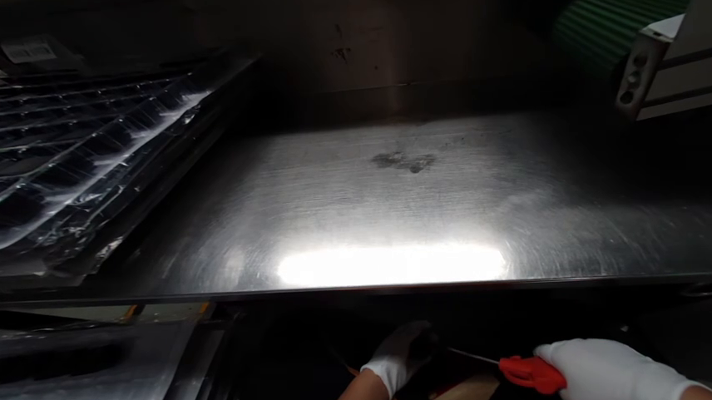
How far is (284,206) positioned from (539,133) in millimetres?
391

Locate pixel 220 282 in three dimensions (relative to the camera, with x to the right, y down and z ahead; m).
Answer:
(-0.132, 0.110, 0.289)

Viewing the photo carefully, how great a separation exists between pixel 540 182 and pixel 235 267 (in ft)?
1.194

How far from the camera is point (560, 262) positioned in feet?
0.676

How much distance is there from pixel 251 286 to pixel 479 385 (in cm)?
41.6

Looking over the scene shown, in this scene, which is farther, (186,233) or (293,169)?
(293,169)

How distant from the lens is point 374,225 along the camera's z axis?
292 millimetres

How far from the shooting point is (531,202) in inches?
10.34

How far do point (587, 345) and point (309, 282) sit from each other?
0.310m

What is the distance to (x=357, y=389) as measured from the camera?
0.321 meters

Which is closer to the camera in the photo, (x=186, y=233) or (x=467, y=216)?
(x=467, y=216)

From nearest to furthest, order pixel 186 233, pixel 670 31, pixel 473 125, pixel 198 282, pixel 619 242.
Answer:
1. pixel 670 31
2. pixel 619 242
3. pixel 198 282
4. pixel 186 233
5. pixel 473 125

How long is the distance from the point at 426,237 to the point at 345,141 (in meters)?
0.274

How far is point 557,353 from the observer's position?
0.243 m

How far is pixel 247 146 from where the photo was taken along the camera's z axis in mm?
507

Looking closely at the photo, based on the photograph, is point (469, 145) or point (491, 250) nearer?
point (491, 250)

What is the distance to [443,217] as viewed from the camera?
0.277 metres

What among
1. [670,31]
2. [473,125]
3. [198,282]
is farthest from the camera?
[473,125]

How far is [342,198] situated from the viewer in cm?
34.0

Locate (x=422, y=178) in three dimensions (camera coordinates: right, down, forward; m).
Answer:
(0.087, -0.038, 0.336)

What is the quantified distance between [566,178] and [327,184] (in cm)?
30.1

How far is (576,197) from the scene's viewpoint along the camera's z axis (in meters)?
0.254

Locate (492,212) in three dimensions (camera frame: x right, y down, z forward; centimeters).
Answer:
(14.8, 1.7, 26.6)
